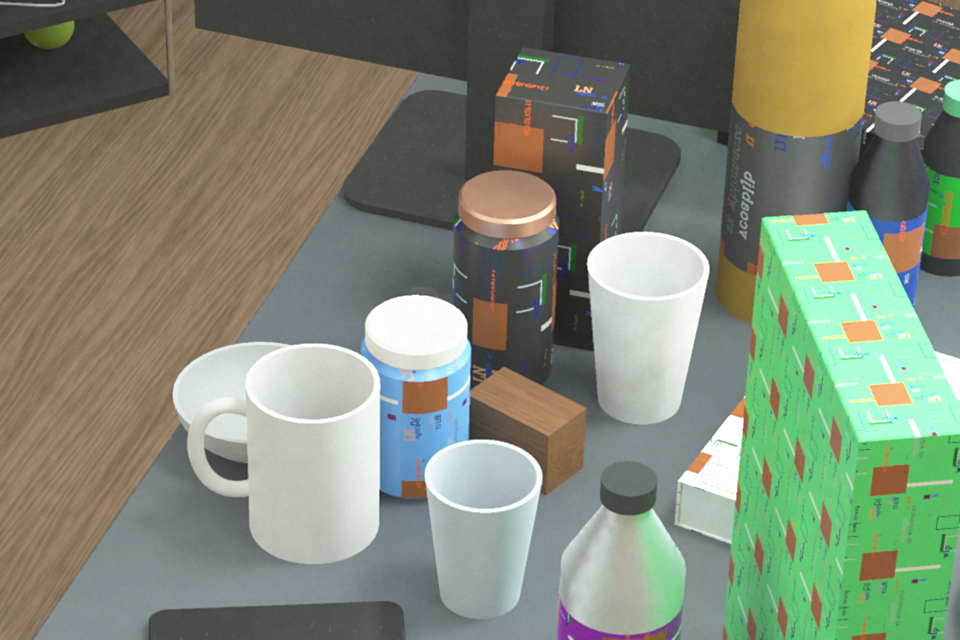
**Report the point-to-point distance between the cup located at (482, 523) and the block located at (530, 423).
1) 0.5 feet
2) 1.0 feet**
1

**Report the point-to-point distance between the mug located at (304, 461) and the jar located at (417, 386).
1) 0.4 feet
2) 0.3 feet**
2

**Report the point-to-point distance between the point at (922, 126) and the point at (394, 420).
1) 6.4 feet
2) 3.3 feet
3) 1.7 feet
4) 12.3 feet**
3

**Report the point-to-point distance between the point at (874, 150) and the point at (594, 314).
1) 2.7 feet
2) 5.3 feet
3) 1.4 feet
4) 0.7 feet**
4

**Report the point-to-point distance between the point at (410, 170) and the point at (99, 533).
1) 3.1 feet
2) 1.9 feet**
1

**how far away is the block located at (530, 423) from the camera in this shot
1) 6.0 feet
2) 3.7 feet
3) 9.8 feet
4) 2.3 feet**
1

